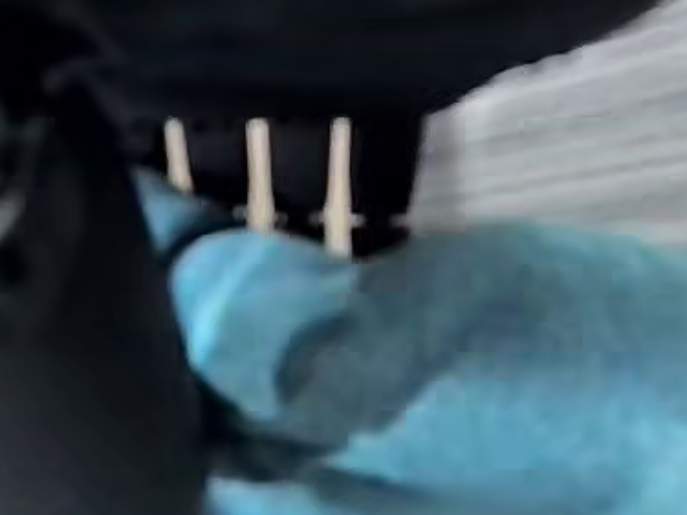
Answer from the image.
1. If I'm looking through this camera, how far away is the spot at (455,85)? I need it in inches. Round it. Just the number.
3
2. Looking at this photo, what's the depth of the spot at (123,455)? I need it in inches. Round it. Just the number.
3
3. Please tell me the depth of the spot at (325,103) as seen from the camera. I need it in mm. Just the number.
69
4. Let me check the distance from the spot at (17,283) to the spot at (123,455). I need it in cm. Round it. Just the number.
3
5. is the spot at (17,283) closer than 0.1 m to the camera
Yes.
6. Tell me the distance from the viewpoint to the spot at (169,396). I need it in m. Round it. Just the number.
0.08
